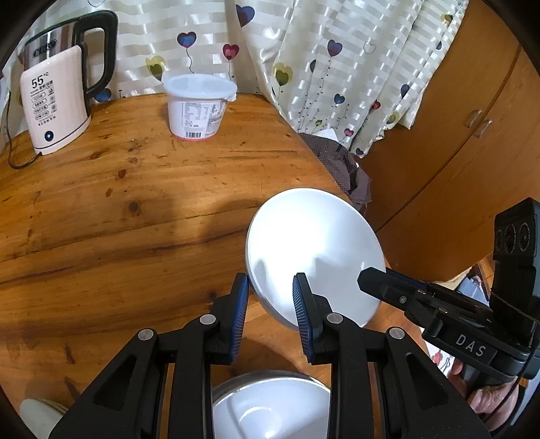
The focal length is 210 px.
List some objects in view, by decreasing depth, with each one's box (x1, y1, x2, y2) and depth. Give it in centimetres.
- brown cloth: [299, 133, 371, 214]; 66.7 cm
- white plastic tub: [162, 72, 237, 140]; 24.1 cm

